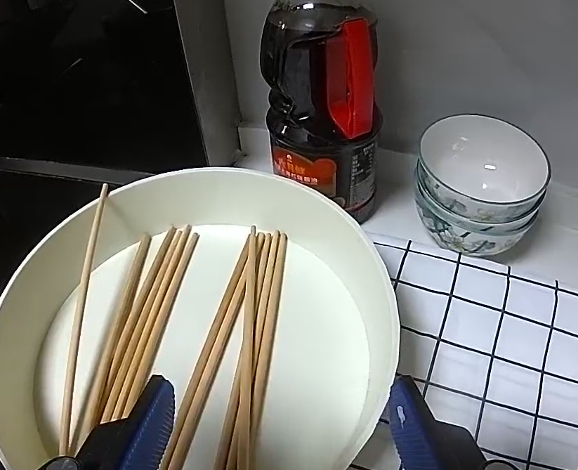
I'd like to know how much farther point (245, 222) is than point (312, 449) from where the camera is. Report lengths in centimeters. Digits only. 12.8
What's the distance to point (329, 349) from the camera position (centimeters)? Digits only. 29.6
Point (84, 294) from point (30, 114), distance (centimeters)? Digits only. 32.1
